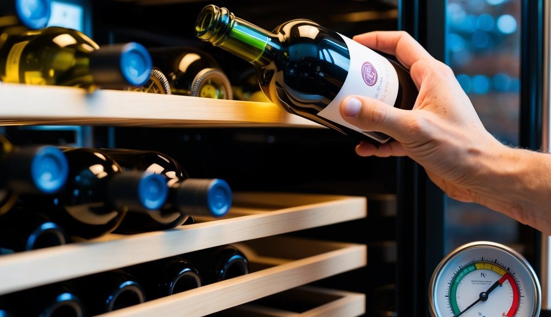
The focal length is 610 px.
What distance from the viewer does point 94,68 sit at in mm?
537

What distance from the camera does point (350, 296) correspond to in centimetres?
91

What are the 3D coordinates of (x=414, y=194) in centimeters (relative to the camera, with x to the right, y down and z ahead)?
(23, 6, 101)

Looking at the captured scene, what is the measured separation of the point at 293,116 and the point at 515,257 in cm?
39

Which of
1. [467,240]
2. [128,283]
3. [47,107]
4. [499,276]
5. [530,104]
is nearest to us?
[47,107]

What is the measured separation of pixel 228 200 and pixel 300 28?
0.87ft

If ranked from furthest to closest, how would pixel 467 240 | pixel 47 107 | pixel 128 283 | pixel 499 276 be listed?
pixel 467 240
pixel 499 276
pixel 128 283
pixel 47 107

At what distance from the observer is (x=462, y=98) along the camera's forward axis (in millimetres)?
841

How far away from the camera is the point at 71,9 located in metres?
0.95

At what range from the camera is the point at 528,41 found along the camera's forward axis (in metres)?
1.06

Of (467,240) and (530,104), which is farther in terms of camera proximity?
(467,240)

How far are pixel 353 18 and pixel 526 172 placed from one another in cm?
38

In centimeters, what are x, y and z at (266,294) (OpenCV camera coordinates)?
(-1, 16, 73)

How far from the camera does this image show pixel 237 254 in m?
0.79

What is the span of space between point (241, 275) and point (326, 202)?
0.56 feet

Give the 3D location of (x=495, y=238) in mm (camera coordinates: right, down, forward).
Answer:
(1222, 444, 3320)

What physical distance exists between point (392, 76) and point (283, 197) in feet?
1.01

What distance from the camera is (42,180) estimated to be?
0.49 metres

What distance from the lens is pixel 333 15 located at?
103 cm

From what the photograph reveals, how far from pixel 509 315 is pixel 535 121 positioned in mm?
367

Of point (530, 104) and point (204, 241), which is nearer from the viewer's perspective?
point (204, 241)

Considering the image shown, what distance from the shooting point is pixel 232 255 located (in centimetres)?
78

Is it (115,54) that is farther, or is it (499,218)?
(499,218)
